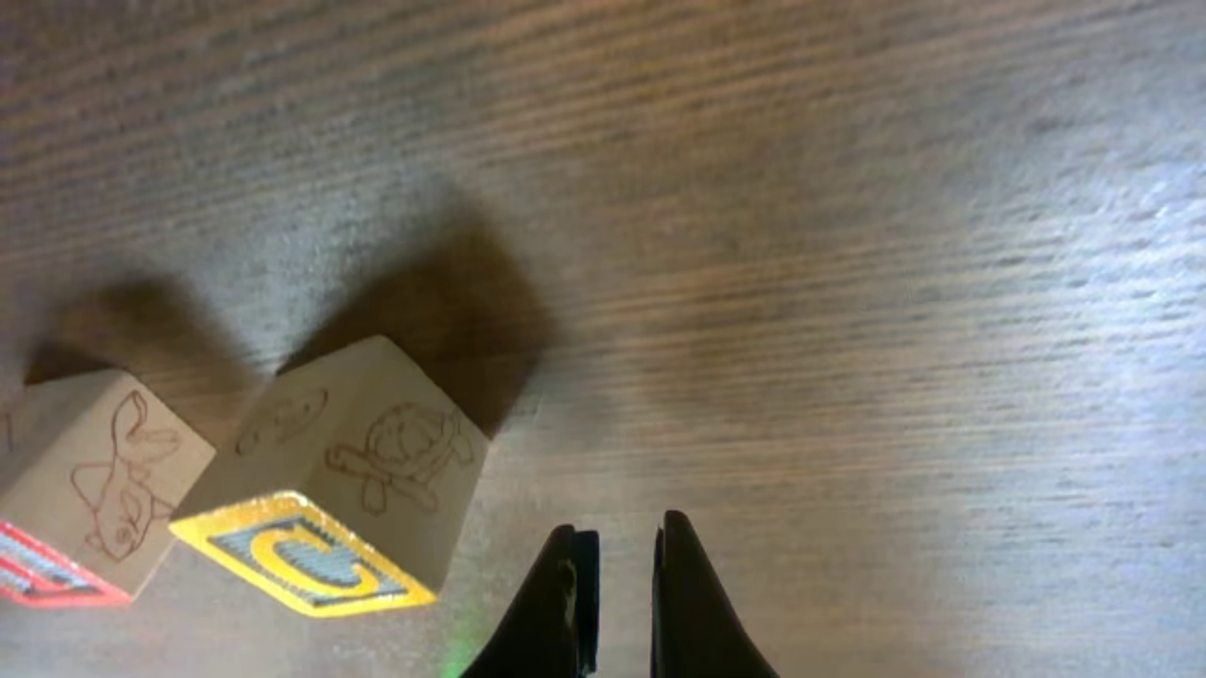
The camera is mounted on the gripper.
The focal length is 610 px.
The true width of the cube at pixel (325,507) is 4.0 centimetres.
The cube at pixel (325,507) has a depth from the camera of 7.9 centimetres.
